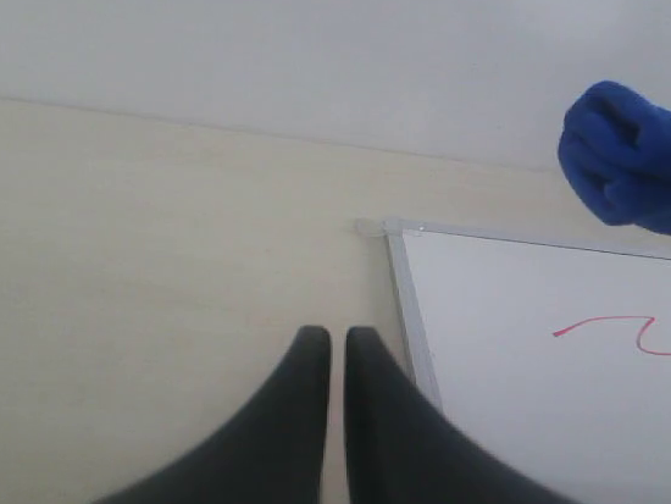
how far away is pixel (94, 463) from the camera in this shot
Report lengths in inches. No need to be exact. 12 inches
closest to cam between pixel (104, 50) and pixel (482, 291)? Pixel (482, 291)
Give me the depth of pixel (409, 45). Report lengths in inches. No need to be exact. 25 inches
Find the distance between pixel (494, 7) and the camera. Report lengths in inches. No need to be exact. 24 inches
